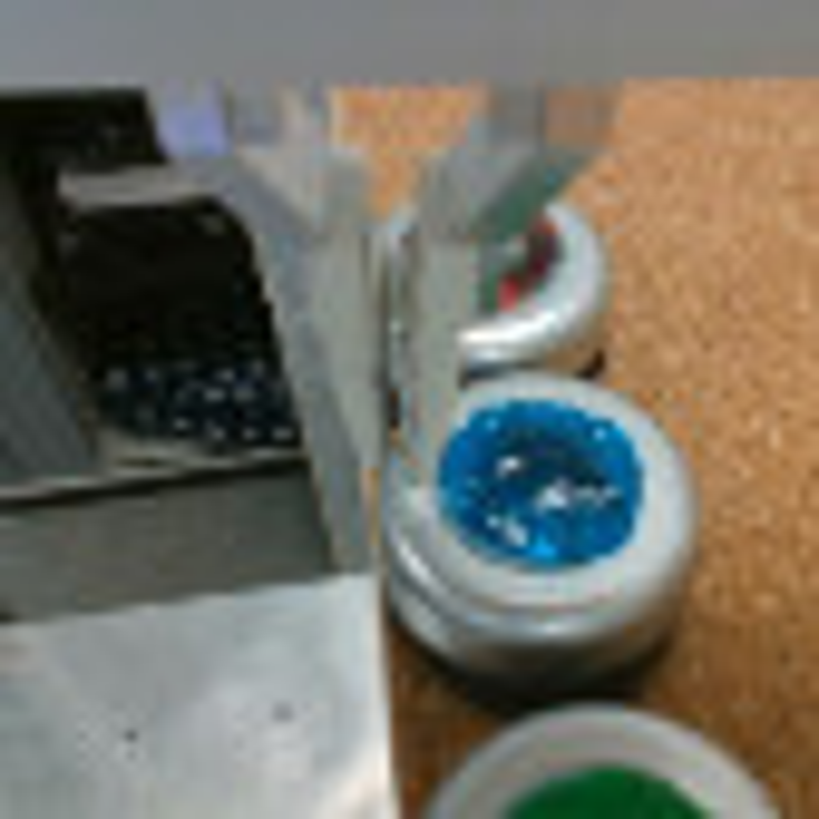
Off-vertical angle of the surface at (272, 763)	89 deg
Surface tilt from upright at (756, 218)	90 deg
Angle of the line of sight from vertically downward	41 deg
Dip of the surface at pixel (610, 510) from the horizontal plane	23 deg
